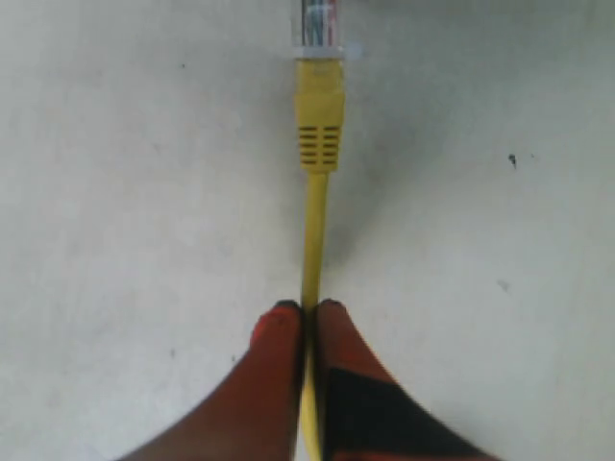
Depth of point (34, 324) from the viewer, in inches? 5.6in.
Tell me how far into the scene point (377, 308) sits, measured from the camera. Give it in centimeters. 15.0cm.
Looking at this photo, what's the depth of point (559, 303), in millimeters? 154mm.
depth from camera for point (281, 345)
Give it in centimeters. 9.1cm.
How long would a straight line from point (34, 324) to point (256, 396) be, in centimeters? 10.1cm.
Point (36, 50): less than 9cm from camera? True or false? False.
